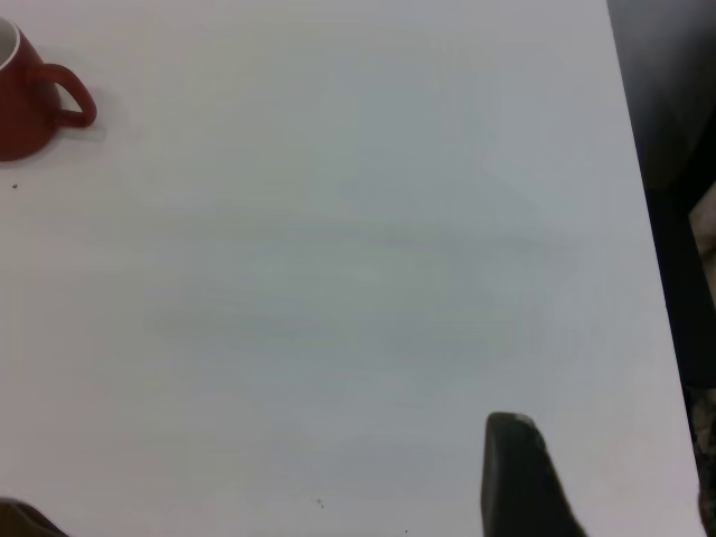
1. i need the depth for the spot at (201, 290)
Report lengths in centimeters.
~51.2 cm
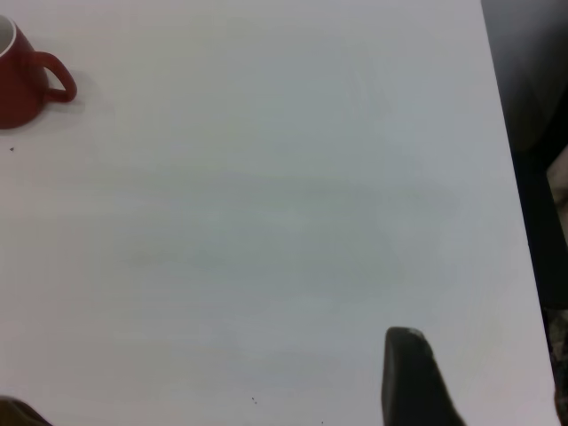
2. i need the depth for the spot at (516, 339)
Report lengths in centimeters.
~47.3 cm
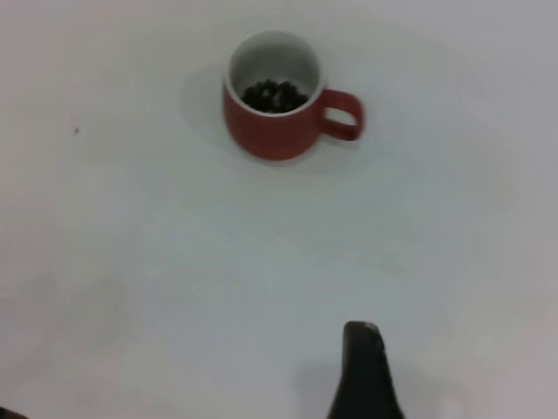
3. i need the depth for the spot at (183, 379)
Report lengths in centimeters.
~43.0 cm
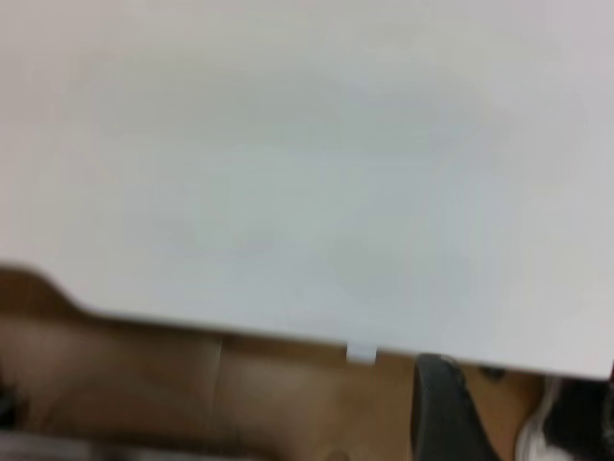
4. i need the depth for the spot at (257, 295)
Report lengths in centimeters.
~42.8 cm
